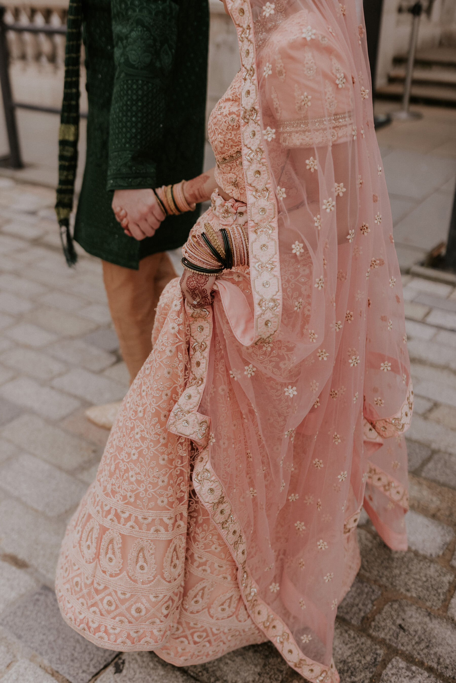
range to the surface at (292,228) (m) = 1.41
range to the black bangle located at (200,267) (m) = 1.48
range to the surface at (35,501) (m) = 2.07
